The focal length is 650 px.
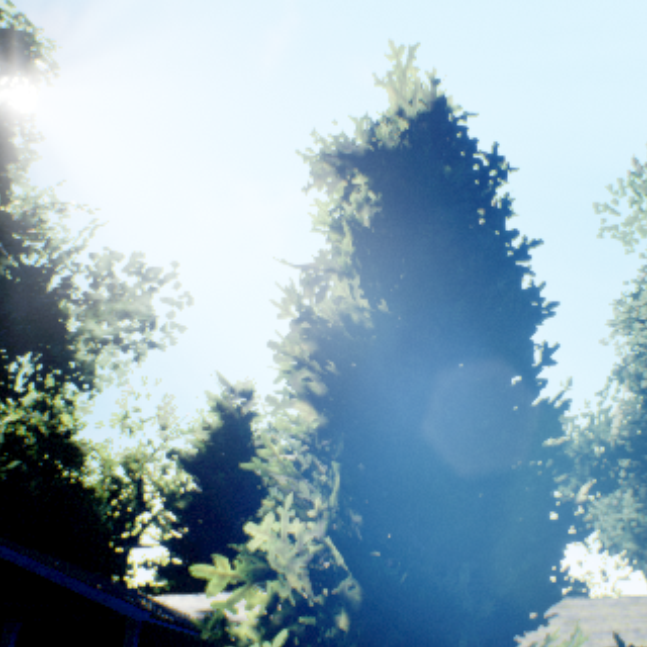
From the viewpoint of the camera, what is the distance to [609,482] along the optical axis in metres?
30.3

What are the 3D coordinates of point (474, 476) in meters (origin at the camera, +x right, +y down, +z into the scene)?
(1.88, 1.88, 7.69)

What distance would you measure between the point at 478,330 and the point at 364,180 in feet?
9.99

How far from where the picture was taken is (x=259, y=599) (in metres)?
7.63

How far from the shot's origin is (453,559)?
769 centimetres

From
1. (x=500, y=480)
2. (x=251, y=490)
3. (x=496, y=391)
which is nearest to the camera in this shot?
(x=500, y=480)

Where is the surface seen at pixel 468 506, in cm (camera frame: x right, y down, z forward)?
(182, 227, 774)

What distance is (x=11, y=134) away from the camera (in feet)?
119

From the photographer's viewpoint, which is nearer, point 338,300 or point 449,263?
point 449,263

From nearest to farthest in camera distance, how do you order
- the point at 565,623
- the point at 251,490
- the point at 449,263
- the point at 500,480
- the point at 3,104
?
the point at 500,480 → the point at 449,263 → the point at 565,623 → the point at 3,104 → the point at 251,490

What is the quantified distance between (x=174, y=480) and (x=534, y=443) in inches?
1640

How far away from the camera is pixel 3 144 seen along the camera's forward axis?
3623cm

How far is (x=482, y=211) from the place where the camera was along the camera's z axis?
1154 centimetres

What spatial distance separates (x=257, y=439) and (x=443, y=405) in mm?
39169

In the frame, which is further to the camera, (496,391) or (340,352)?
(340,352)

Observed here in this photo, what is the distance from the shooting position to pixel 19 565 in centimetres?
1276

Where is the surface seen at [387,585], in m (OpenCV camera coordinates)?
(0.73, 2.89, 6.96)

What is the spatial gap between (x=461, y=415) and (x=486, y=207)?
14.2 feet

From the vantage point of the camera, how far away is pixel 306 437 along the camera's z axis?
9385 millimetres

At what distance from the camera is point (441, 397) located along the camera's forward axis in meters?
8.28

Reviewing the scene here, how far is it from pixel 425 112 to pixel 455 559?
298 inches

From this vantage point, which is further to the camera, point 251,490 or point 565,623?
point 251,490

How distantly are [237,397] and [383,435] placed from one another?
40731 mm
